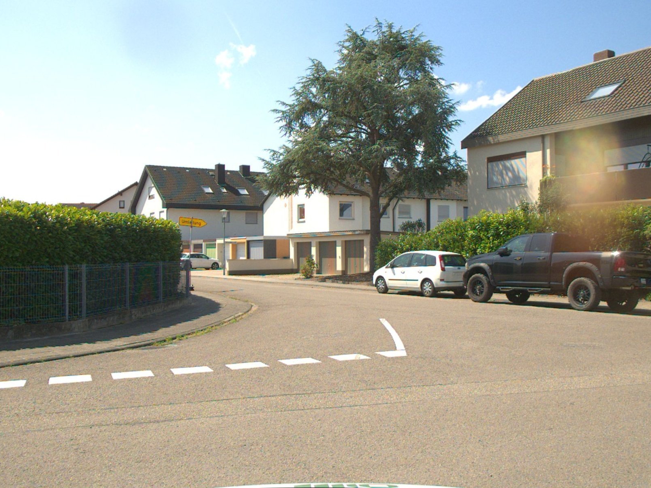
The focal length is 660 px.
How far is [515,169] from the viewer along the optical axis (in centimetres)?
3175

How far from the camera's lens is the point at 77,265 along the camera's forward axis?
13468 mm

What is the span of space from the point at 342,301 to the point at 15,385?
13124mm

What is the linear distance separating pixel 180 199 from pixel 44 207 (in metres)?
56.5

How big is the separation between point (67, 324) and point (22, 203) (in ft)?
8.05

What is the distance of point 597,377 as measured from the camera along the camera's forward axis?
7.66 meters

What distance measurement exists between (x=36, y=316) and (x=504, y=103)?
96.4 ft

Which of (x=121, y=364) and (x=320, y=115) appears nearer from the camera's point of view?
(x=121, y=364)

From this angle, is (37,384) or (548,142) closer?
(37,384)

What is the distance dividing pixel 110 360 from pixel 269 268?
36.6 m

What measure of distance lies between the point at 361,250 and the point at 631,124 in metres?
17.4

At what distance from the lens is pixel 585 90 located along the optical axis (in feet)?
103

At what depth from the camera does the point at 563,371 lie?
809 centimetres

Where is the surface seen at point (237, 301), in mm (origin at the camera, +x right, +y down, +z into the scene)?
(-2964, 1822, 21908)

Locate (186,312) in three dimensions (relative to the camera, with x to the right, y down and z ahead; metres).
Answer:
(-3.67, 1.72, 17.28)

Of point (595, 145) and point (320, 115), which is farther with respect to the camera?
point (320, 115)

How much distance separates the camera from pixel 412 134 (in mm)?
36596

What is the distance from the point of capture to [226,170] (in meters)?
77.6

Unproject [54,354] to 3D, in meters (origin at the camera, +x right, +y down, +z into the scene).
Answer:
(-4.40, 1.71, 10.61)

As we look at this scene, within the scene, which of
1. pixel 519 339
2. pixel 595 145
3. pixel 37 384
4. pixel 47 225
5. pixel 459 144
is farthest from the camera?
pixel 459 144

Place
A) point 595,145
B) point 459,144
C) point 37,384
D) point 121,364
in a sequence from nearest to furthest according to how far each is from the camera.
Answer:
point 37,384 → point 121,364 → point 595,145 → point 459,144

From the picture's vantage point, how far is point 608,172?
26991 mm

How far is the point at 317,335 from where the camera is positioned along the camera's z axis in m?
12.2
